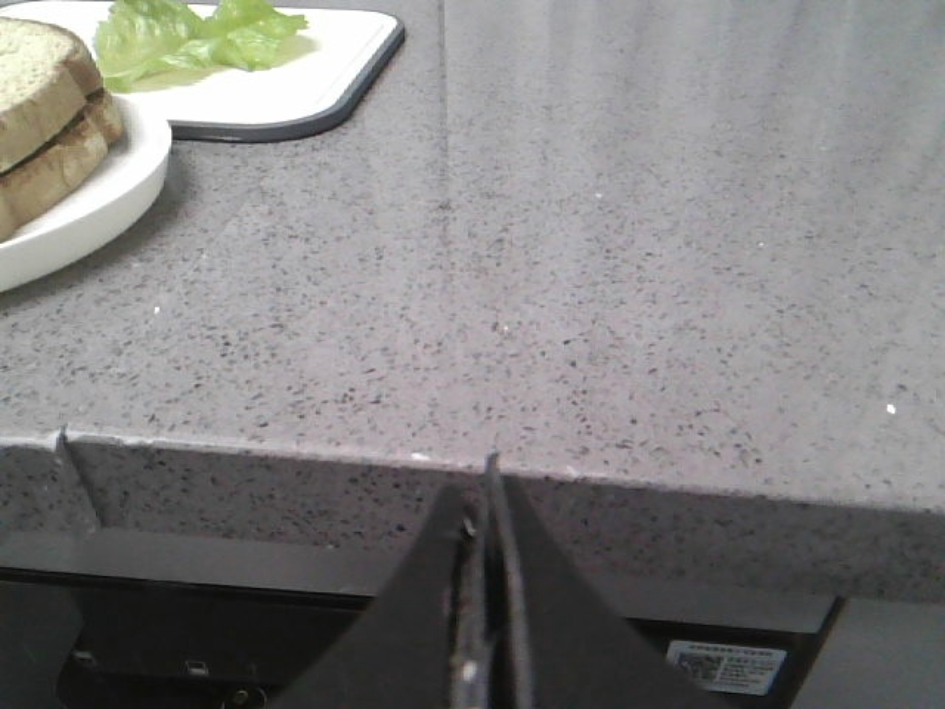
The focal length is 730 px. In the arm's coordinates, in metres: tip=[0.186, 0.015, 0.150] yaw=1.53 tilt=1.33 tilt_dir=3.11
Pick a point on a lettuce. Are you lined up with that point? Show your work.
Lettuce: pixel (149, 37)
Going straight down, the gripper lands at: (490, 691)
Error right in the picture ≈ -0.184 m
Error up in the picture ≈ 0.359 m
Picture right, in the arm's axes = (cos(yaw), sin(yaw)) = (cos(1.53), sin(1.53)) = (0.041, 0.999)
Picture up, in the arm's axes = (-sin(yaw), cos(yaw)) = (-0.999, 0.041)
Move = error right * picture right + error up * picture up = -0.184 * (0.041, 0.999) + 0.359 * (-0.999, 0.041) = (-0.366, -0.169) m
Goal = tip + move = (0.186, 0.015) + (-0.366, -0.169) = (-0.180, -0.154) m
Distance to move = sqrt((-0.366)^2 + (-0.169)^2) = 0.403 m
Lined up (within 0.02 m)? 0.403 >= 0.02, so no
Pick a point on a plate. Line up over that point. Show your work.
Plate: pixel (83, 235)
Going straight down, the gripper lands at: (490, 691)
Error right in the picture ≈ -0.138 m
Error up in the picture ≈ 0.151 m
Picture right, in the arm's axes = (cos(yaw), sin(yaw)) = (cos(1.53), sin(1.53)) = (0.041, 0.999)
Picture up, in the arm's axes = (-sin(yaw), cos(yaw)) = (-0.999, 0.041)
Move = error right * picture right + error up * picture up = -0.138 * (0.041, 0.999) + 0.151 * (-0.999, 0.041) = (-0.157, -0.132) m
Goal = tip + move = (0.186, 0.015) + (-0.157, -0.132) = (0.029, -0.117) m
Distance to move = sqrt((-0.157)^2 + (-0.132)^2) = 0.205 m
Lined up before moving (within 0.02 m)? 0.205 >= 0.02, so no
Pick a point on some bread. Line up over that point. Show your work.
Bread: pixel (61, 121)
Going straight down, the gripper lands at: (490, 691)
Error right in the picture ≈ -0.166 m
Error up in the picture ≈ 0.210 m
Picture right, in the arm's axes = (cos(yaw), sin(yaw)) = (cos(1.53), sin(1.53)) = (0.041, 0.999)
Picture up, in the arm's axes = (-sin(yaw), cos(yaw)) = (-0.999, 0.041)
Move = error right * picture right + error up * picture up = -0.166 * (0.041, 0.999) + 0.210 * (-0.999, 0.041) = (-0.217, -0.157) m
Goal = tip + move = (0.186, 0.015) + (-0.217, -0.157) = (-0.031, -0.142) m
Distance to move = sqrt((-0.217)^2 + (-0.157)^2) = 0.268 m
Lined up before moving (within 0.02 m)? 0.268 >= 0.02, so no
